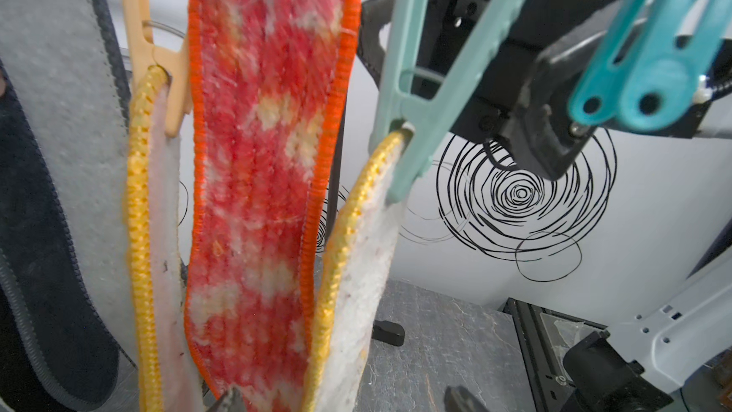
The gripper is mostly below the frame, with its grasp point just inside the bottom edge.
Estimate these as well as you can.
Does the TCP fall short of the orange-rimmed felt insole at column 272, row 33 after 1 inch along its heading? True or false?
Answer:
true
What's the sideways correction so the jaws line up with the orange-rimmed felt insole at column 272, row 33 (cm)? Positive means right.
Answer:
-2.4
